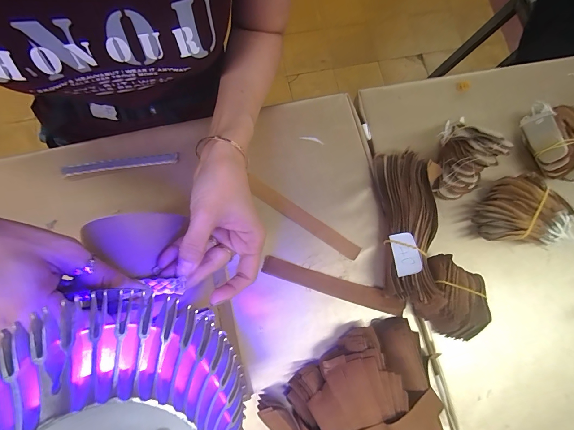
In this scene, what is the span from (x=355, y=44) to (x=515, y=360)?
4.162 feet

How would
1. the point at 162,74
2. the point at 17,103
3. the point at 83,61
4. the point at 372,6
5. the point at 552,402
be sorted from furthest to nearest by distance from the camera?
1. the point at 372,6
2. the point at 17,103
3. the point at 552,402
4. the point at 162,74
5. the point at 83,61

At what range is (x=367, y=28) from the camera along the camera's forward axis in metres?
1.272

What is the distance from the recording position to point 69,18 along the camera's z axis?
0.208 metres

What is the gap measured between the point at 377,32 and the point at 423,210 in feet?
3.985

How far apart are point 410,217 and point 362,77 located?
1030mm

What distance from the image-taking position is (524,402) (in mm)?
355

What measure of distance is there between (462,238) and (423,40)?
1.147 metres

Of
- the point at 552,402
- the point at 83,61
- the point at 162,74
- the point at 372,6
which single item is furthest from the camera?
the point at 372,6

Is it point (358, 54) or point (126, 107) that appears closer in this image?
point (126, 107)

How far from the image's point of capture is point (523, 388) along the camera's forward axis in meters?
0.353

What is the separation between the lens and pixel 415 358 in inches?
11.88

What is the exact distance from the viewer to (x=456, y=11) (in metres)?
1.175

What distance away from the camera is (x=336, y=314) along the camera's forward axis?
35.3 cm

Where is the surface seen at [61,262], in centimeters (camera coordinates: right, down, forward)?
(-14.5, 3.1, 19.2)

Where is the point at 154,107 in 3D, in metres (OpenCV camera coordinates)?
(-0.173, -0.141, 0.389)

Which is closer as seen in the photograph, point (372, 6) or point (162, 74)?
point (162, 74)

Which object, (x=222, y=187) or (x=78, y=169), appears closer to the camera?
(x=222, y=187)

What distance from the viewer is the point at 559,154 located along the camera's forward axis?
0.358 meters

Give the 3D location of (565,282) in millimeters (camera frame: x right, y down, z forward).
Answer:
(345, 84, 369)

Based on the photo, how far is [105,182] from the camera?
379 mm

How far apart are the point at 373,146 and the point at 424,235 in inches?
5.45

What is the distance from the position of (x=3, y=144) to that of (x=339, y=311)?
146.7 centimetres
